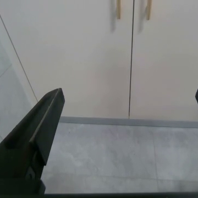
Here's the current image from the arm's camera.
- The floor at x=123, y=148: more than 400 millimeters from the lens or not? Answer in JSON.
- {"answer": true}
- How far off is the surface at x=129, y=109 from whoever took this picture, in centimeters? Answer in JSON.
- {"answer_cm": 81.2}
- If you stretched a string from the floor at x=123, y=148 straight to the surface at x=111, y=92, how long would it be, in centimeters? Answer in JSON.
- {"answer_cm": 30.9}
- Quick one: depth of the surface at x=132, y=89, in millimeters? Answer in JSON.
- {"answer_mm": 725}
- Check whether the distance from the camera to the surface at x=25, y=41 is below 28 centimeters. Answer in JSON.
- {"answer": false}
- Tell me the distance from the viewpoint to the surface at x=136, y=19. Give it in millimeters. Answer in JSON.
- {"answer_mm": 530}
